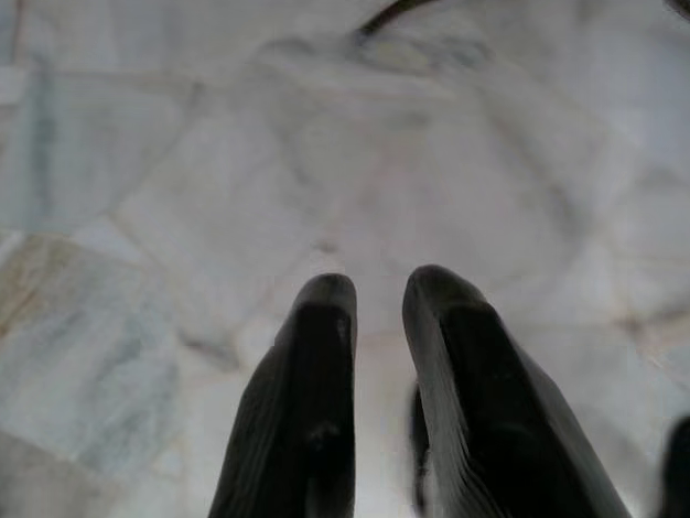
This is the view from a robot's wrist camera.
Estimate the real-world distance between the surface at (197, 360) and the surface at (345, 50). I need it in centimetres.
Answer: Roughly 61.1 centimetres in a straight line.
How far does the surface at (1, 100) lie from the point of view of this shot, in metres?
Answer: Approximately 0.891 metres.
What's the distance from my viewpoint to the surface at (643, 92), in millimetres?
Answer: Maybe 808 millimetres.
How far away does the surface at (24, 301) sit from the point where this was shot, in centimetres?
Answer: Looks like 80.5 centimetres.
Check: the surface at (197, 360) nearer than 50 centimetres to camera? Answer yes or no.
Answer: no
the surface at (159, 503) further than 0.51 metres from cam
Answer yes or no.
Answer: yes
